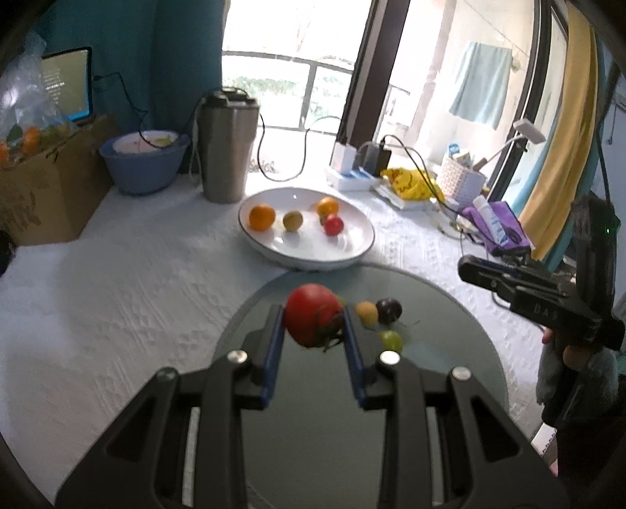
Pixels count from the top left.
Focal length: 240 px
Could you estimate how far the dark fruit located at (388,309) is from the camera?
Roughly 8.7 inches from the viewpoint.
the depth at the steel tumbler located at (227,149)?
Depth: 11.6 inches.
How far does the camera sit from the red tomato located at (311,313)?
Its depth is about 4.2 inches.
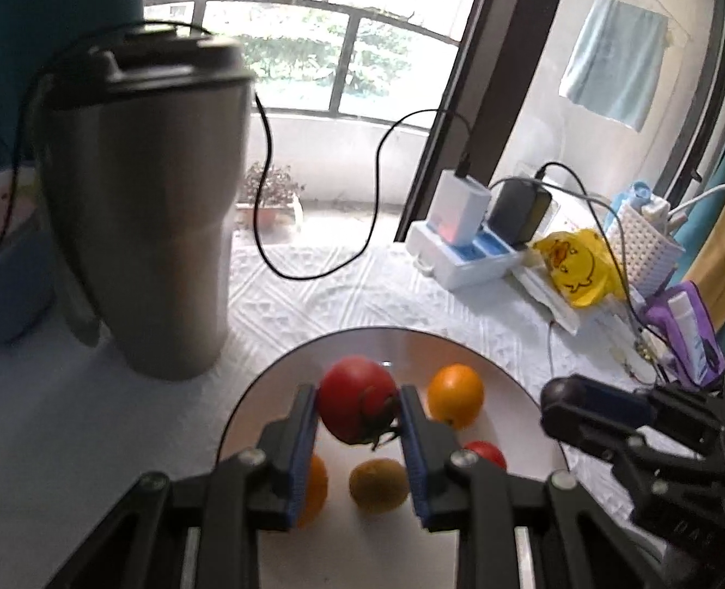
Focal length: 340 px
Could you estimate how far the kiwi located at (377,485) is from the camera?
Roughly 4.7 inches from the viewpoint.
the depth at the surface at (317,296)?
Depth: 9.5 inches.
How far does the camera sit from the surface at (458,103)?
Its depth is about 12.9 inches.
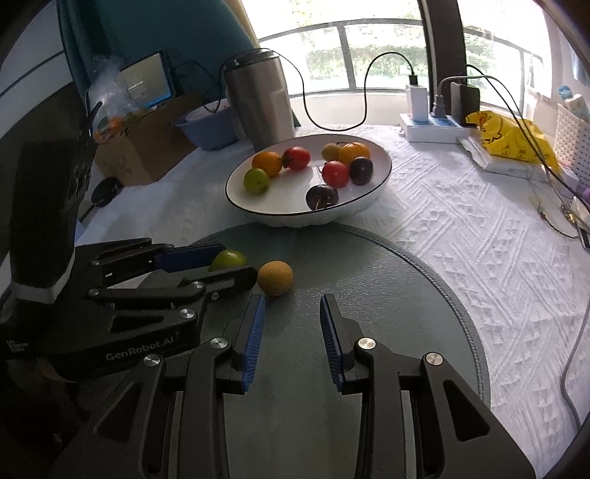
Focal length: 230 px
Could you estimate how far the surface at (219,104) is from the camera?
Roughly 16.3 inches from the viewpoint.
the depth at the cardboard box located at (136,147)?
Depth: 12.9 inches.
How far does the camera sit from the green fruit located at (228,259)?
Its depth is about 6.4 inches.
